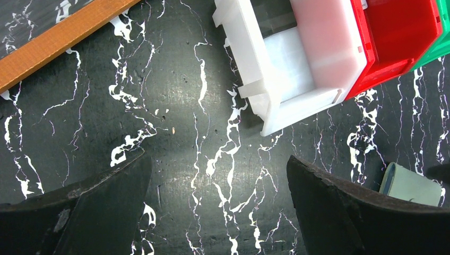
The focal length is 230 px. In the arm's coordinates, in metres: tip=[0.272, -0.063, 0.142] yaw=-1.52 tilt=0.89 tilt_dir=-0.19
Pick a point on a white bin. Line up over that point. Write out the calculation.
White bin: pixel (300, 66)
Where the gripper would land: (187, 141)
Gap right in the image ≈ 0.151 m
Gap up in the image ≈ 0.100 m
Image right, in the arm's axes = (cos(yaw), sin(yaw)) = (cos(-1.52), sin(-1.52)) = (0.051, -0.999)
Image up, in the arm's axes = (-sin(yaw), cos(yaw)) = (0.999, 0.051)
Move = gap right × image right + gap up × image up = 0.151 × (0.051, -0.999) + 0.100 × (0.999, 0.051) = (0.108, -0.146) m
New position = tip + move = (0.272, -0.063) + (0.108, -0.146) = (0.380, -0.209) m
Length of the move = √(0.108² + (-0.146)²) = 0.182 m
Lined up before moving (within 0.02 m)? 0.182 ≥ 0.02, so no
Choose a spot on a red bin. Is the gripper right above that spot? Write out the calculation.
Red bin: pixel (400, 30)
Where the gripper would land: (187, 141)
Gap right in the image ≈ 0.275 m
Gap up in the image ≈ 0.147 m
Image right, in the arm's axes = (cos(yaw), sin(yaw)) = (cos(-1.52), sin(-1.52)) = (0.051, -0.999)
Image up, in the arm's axes = (-sin(yaw), cos(yaw)) = (0.999, 0.051)
Move = gap right × image right + gap up × image up = 0.275 × (0.051, -0.999) + 0.147 × (0.999, 0.051) = (0.161, -0.267) m
New position = tip + move = (0.272, -0.063) + (0.161, -0.267) = (0.433, -0.330) m
Length of the move = √(0.161² + (-0.267)²) = 0.312 m
Lined up (within 0.02 m)? 0.312 ≥ 0.02, so no
